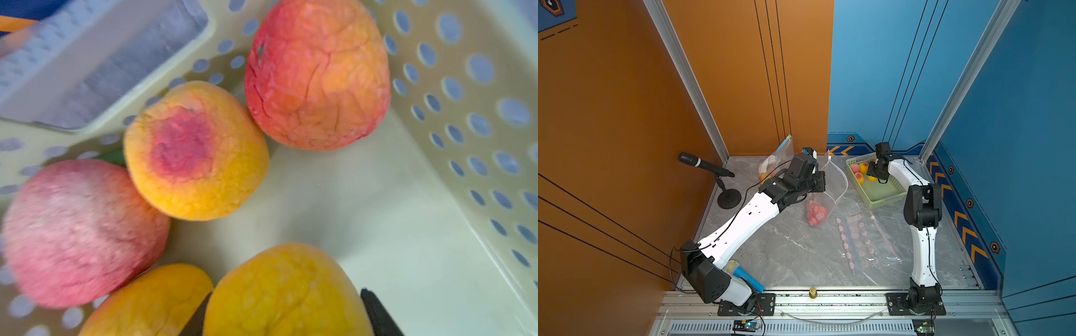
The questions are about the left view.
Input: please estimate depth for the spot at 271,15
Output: 9.6 cm.
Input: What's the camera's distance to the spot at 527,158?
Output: That's 7.0 cm.
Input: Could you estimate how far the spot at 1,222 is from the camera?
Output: Close to 13.2 cm.
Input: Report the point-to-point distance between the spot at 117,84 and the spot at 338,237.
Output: Best guess: 12.4 cm.
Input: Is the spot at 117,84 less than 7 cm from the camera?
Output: nope
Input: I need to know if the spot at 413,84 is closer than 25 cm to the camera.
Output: yep
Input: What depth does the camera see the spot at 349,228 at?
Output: Close to 13.4 cm.
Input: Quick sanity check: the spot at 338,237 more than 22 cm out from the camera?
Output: nope
